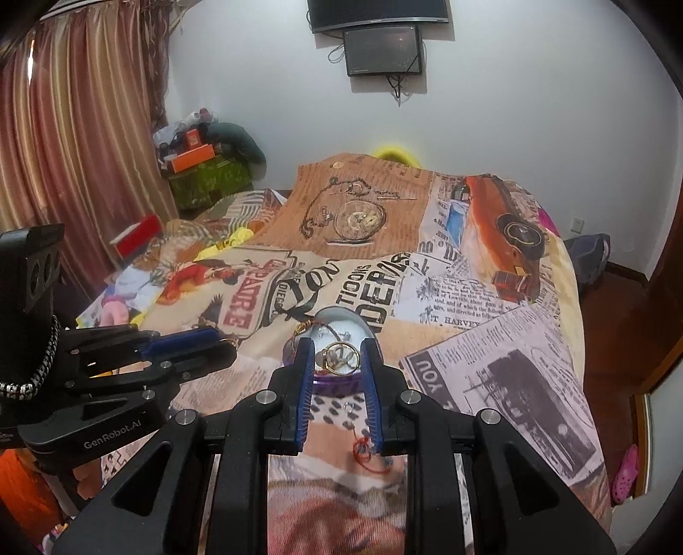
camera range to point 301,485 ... 163 mm
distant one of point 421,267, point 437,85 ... Point 437,85
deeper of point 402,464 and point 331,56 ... Point 331,56
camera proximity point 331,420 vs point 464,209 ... Point 331,420
